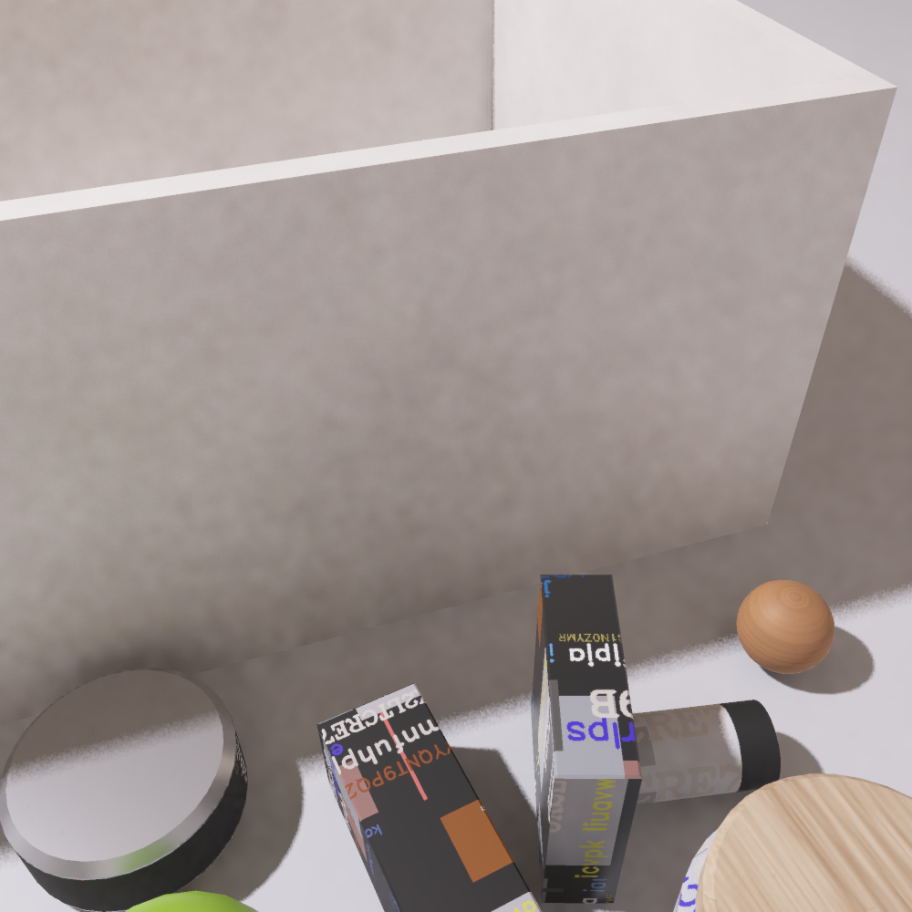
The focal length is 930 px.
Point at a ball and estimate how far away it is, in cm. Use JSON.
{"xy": [785, 627], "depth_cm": 38.2}
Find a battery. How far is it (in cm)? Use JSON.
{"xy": [706, 751], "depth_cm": 34.5}
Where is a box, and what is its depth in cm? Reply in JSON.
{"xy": [582, 741], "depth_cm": 28.5}
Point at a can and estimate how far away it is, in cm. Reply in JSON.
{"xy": [124, 789], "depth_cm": 33.2}
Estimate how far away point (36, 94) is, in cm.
59.8
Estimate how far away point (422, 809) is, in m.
0.315
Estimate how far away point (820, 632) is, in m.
0.382
